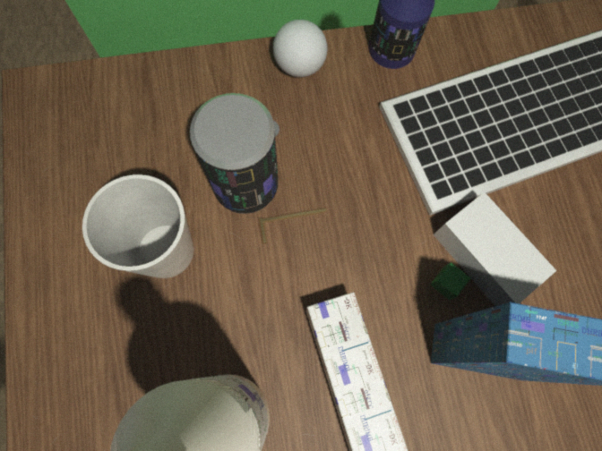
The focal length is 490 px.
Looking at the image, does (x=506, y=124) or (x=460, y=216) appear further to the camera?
(x=506, y=124)

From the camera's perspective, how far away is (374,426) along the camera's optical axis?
401mm

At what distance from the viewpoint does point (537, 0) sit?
5.403 ft

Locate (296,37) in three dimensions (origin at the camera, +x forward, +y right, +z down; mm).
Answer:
(483, -4, -186)

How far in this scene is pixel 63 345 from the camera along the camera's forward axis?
45.2 cm

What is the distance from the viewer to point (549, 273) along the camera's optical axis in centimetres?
43.8

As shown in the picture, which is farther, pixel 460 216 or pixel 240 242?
pixel 240 242

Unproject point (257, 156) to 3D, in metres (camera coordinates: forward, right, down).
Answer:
(0.377, -0.033, -0.053)

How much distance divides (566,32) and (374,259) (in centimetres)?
35.9

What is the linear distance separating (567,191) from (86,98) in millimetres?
514

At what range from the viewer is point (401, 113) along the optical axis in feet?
1.662

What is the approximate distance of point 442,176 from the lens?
488mm

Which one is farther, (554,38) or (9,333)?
(554,38)

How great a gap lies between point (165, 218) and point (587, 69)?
0.475 metres

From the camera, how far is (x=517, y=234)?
0.448 meters

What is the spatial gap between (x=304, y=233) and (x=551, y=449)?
0.301 meters

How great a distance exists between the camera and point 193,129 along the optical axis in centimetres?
38.1
